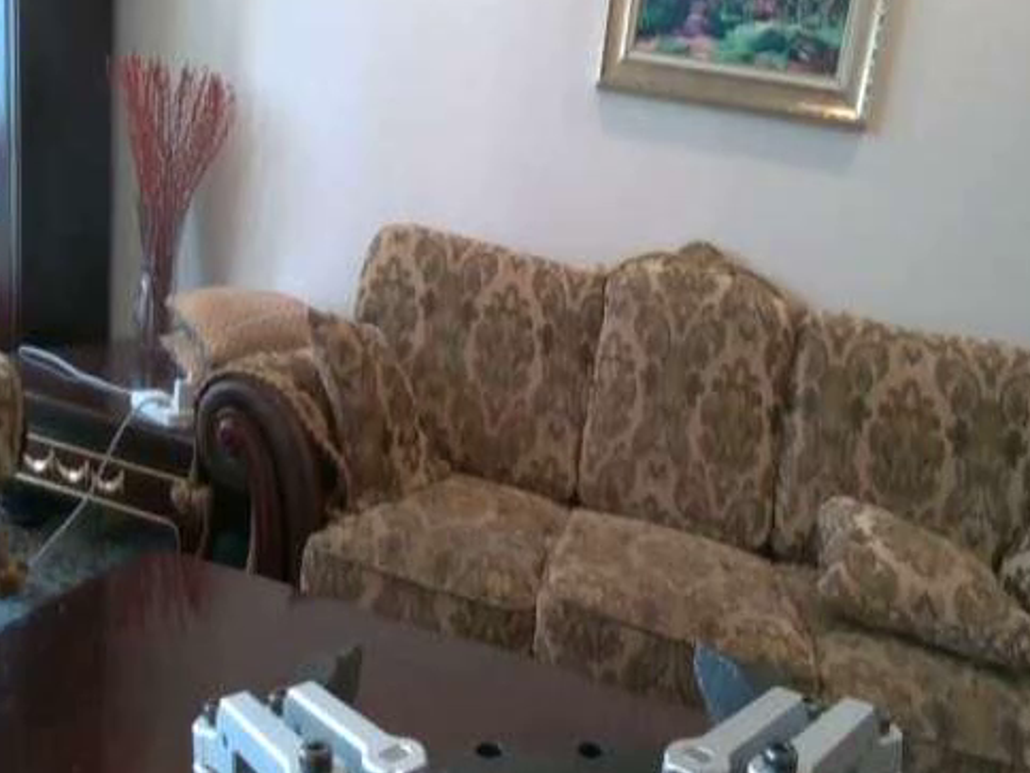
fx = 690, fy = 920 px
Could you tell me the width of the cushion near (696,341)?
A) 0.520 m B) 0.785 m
A

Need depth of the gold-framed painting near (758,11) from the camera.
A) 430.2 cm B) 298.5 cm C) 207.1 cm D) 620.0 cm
C

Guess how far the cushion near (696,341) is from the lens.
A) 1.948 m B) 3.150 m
A

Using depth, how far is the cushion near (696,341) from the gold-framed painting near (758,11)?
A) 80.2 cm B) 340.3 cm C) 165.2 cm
A

